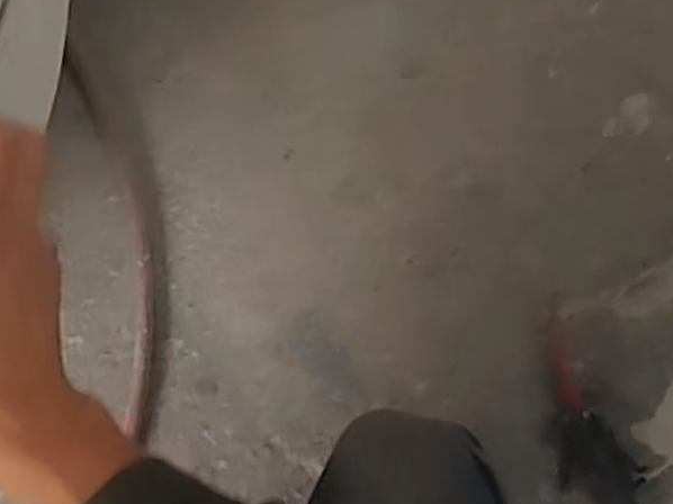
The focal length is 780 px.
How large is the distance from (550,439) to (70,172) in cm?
51.7

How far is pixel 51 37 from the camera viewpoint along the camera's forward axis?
0.579 m

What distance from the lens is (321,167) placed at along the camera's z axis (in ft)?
2.547

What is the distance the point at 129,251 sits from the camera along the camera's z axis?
0.772m

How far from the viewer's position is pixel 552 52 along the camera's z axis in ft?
2.531

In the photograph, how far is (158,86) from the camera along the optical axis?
793mm

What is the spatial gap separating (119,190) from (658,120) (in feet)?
1.771

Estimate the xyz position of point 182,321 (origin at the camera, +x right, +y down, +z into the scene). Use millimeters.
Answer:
(-143, 65, 755)

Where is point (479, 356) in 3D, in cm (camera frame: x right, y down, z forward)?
(13.5, 9.8, 73.1)

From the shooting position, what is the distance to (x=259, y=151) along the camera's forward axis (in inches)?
30.80

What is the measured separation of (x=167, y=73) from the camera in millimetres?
796

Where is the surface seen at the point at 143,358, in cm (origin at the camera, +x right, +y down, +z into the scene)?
(-17.7, 9.8, 74.7)

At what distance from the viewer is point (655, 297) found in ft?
2.406

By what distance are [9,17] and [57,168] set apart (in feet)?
0.794

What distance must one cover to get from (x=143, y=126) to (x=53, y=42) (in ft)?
0.673

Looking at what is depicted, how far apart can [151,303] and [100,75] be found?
0.231 metres

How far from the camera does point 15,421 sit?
324 mm

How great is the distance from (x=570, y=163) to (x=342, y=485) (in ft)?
1.314
